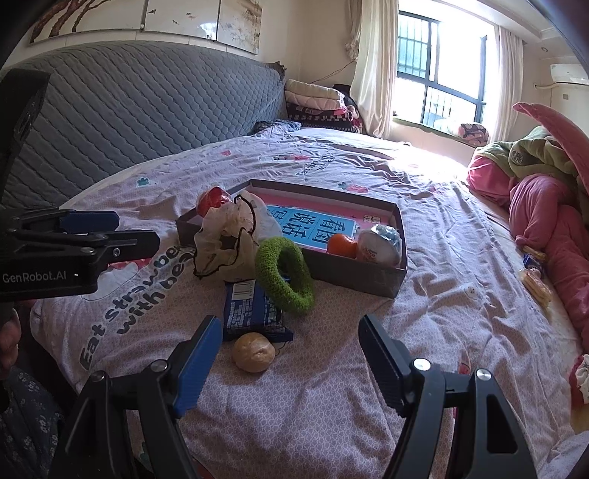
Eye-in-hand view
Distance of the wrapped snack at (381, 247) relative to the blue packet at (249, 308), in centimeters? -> About 13.8 centimeters.
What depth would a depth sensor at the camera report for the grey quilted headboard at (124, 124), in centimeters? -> About 58.8 centimeters.
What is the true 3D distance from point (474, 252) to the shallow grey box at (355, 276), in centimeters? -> About 29.1 centimeters.
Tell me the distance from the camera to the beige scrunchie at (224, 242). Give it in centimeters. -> About 24.7 centimeters.
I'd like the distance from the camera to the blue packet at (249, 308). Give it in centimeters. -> About 19.2 centimeters.
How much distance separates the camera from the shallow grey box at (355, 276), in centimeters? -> About 23.8 centimeters.
